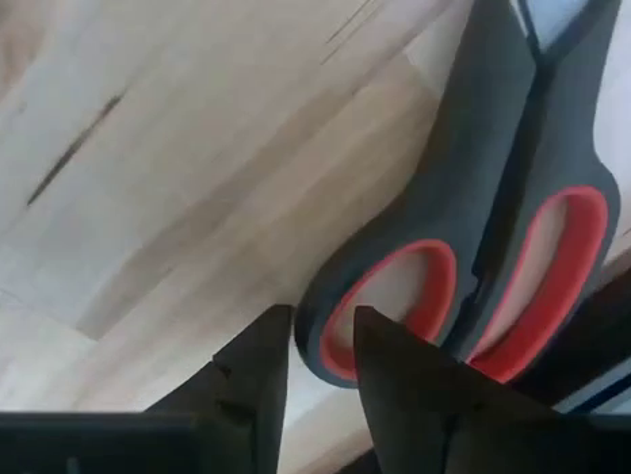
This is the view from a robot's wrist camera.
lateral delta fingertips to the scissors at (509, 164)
The lateral shift required before the jaws line up with the scissors at (509, 164) is 3.7 cm to the right.
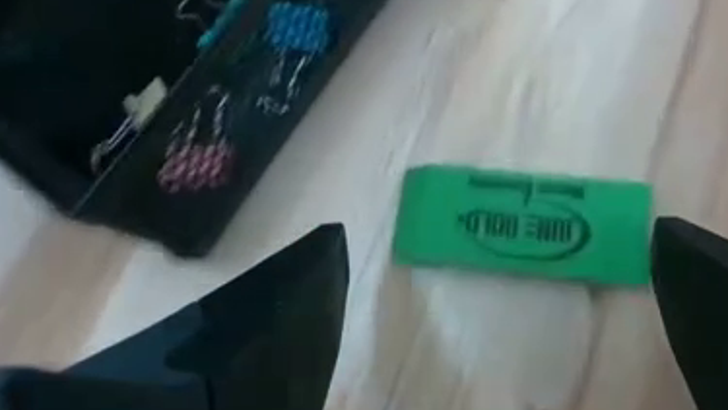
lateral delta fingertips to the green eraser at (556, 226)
The lateral shift required before the jaws line up with the green eraser at (556, 226) is 1.1 cm to the right.
